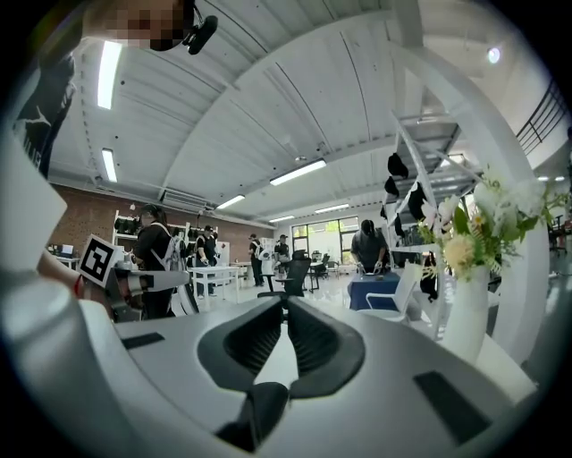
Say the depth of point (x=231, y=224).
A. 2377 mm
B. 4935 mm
B.
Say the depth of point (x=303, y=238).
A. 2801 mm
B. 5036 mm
B.
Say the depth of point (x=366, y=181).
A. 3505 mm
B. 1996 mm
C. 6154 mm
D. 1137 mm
A.
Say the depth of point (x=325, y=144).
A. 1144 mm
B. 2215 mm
B.
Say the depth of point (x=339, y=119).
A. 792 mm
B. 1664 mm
B.
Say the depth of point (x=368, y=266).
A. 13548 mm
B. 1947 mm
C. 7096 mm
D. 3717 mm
B.
